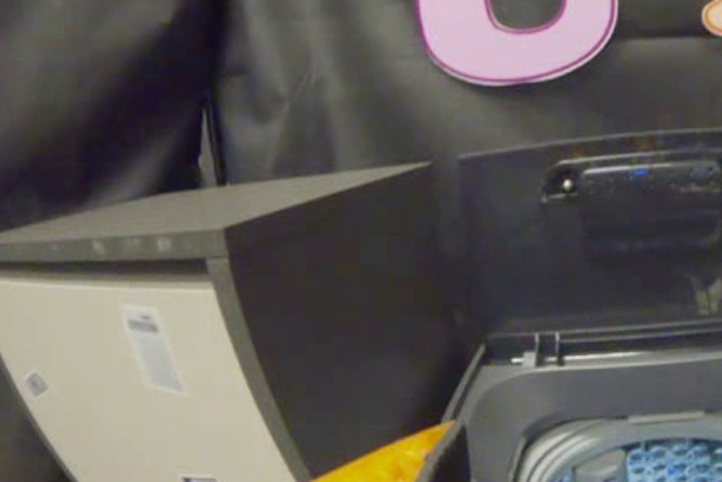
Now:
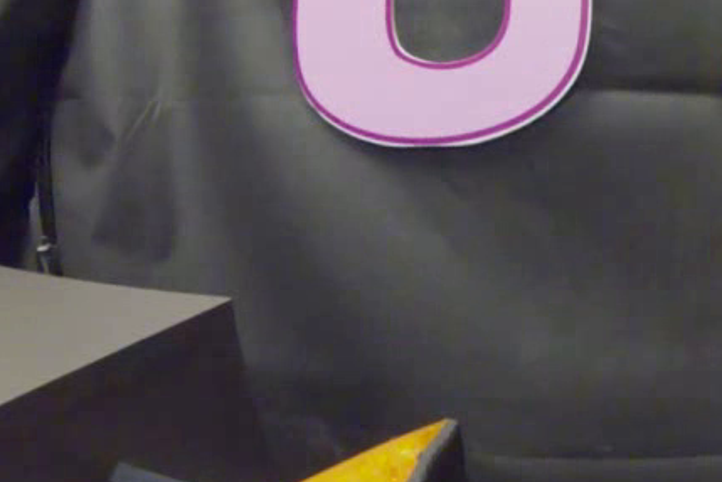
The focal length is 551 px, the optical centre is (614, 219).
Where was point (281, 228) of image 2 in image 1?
[419, 147]
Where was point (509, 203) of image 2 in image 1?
[577, 114]
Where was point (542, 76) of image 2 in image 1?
[590, 34]
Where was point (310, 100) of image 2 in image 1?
[436, 60]
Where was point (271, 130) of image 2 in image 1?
[407, 82]
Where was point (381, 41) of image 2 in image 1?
[483, 20]
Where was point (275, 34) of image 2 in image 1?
[401, 19]
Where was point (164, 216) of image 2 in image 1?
[325, 151]
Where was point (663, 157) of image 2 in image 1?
[672, 79]
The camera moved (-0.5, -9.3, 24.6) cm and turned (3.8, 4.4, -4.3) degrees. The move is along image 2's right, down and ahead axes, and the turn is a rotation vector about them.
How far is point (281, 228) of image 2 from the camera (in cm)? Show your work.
Same point in image 1: (419, 147)
Lens distortion: too large to triangulate
Depth by eye ≈ 42.9 cm
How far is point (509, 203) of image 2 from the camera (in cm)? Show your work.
Same point in image 1: (577, 114)
Lens distortion: too large to triangulate
Depth by eye ≈ 42.5 cm
